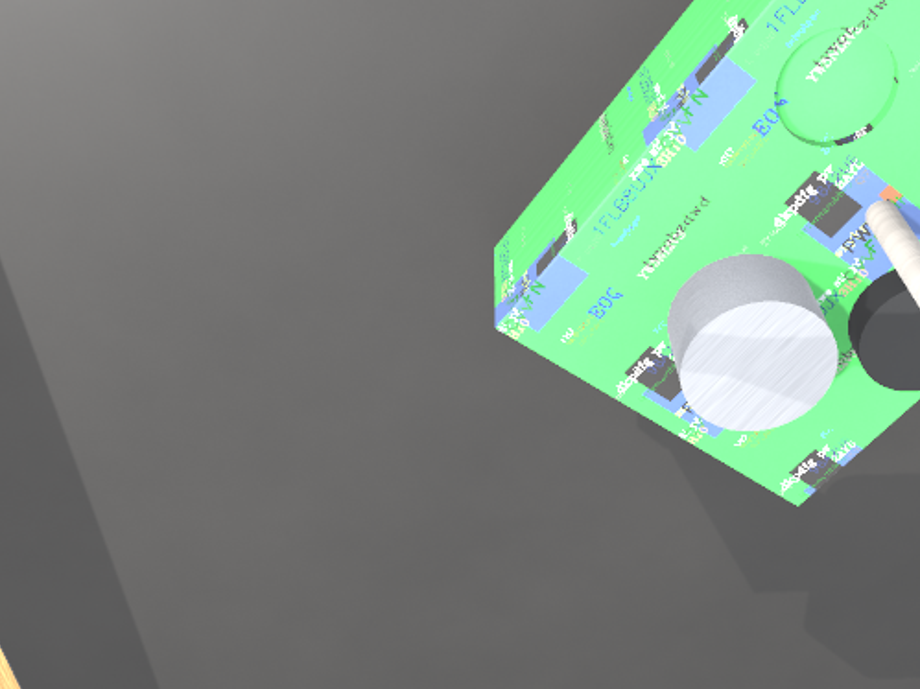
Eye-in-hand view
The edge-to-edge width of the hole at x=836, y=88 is 2.5 cm.
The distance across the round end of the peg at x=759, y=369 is 3.4 cm.
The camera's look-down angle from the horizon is 56 degrees.
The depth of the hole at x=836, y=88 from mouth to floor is 0.3 cm.
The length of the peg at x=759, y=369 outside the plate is 2.0 cm.
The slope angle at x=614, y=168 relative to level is 90 degrees.
